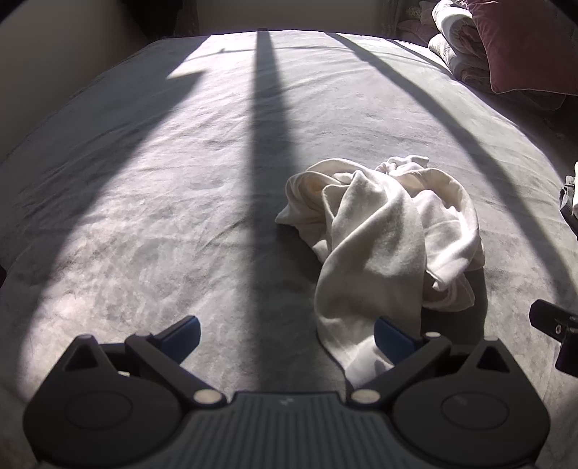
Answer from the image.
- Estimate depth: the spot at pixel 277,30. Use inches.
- 68.5 in
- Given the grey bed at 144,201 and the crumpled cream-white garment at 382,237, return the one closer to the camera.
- The crumpled cream-white garment
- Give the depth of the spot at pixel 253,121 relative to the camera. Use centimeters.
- 38.1 cm
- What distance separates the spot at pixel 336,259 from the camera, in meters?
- 0.188 m
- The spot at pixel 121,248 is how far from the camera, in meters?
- 0.241 m
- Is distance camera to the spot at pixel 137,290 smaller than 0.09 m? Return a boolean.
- False
